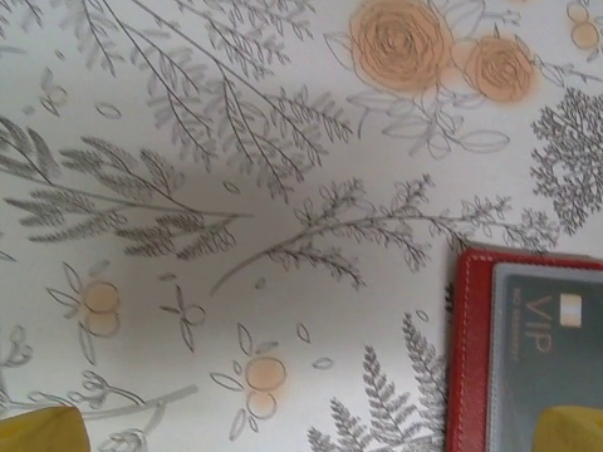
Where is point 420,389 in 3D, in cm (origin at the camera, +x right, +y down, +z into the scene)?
(4.2, 5.7, 16.7)

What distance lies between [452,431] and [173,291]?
105 mm

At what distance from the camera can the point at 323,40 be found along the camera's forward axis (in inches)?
7.11

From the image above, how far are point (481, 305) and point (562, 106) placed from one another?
0.089 m

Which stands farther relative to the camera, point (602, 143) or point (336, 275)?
point (602, 143)

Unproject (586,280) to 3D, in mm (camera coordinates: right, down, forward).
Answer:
(103, 20, 172)

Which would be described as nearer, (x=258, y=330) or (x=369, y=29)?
(x=258, y=330)

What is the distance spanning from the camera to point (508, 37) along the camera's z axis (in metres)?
0.192

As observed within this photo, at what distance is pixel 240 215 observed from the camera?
0.548 feet

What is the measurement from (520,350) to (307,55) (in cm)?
12.9

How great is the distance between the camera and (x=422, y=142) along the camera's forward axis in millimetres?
181

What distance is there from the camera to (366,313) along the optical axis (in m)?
0.168

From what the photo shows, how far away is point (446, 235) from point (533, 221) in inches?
1.42

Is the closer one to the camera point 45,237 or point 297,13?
point 45,237

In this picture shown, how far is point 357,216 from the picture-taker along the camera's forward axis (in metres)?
0.173

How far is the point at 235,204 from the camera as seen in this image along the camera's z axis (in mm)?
167

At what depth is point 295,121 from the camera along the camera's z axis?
0.175 metres

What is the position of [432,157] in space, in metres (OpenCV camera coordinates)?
(0.049, -0.025, 0.180)

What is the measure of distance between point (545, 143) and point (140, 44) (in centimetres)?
15.4

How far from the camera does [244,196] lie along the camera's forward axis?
16.8 cm

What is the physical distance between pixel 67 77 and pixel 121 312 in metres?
0.080
